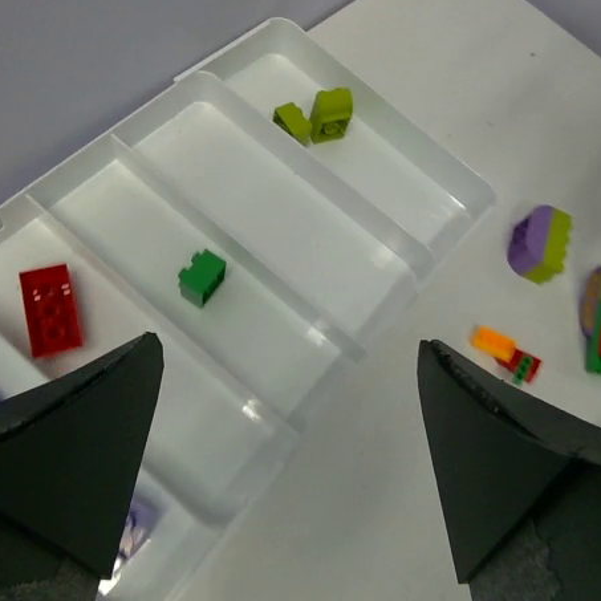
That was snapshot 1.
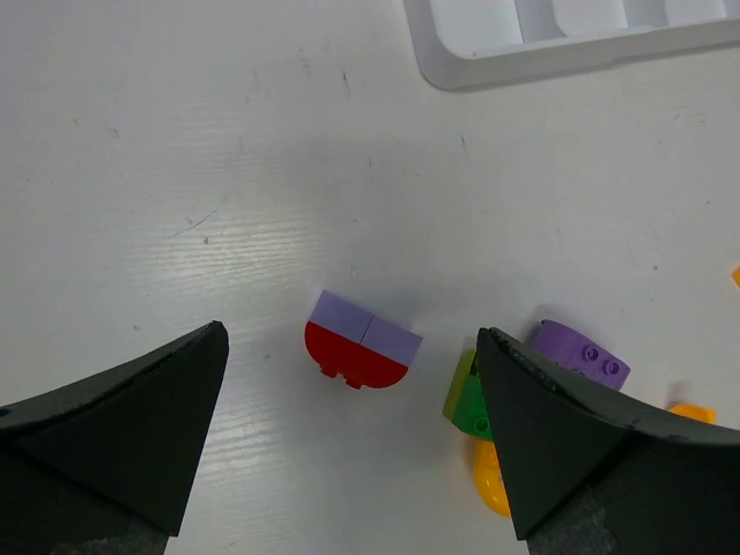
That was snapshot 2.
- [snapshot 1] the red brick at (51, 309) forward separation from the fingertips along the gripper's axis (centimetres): 13.2
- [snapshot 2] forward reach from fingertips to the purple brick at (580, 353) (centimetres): 5.8
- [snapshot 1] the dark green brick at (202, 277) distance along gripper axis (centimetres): 16.2
